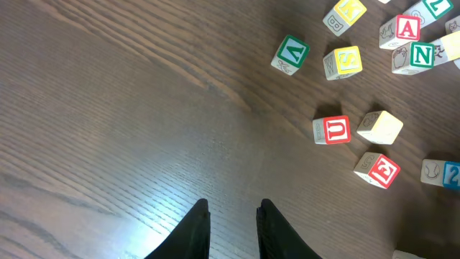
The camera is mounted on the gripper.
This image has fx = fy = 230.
(1) If the yellow-faced cube seen at (379, 129) were pulled directly toward the green-lettered cube seen at (292, 50), would it move to the left or right in the image?
Solution: left
(2) If a tool sweeps the green-lettered cube seen at (292, 50) rightward in the camera image, does the green-lettered cube seen at (292, 50) get closer to the yellow-faced cube seen at (379, 129)?
Solution: yes
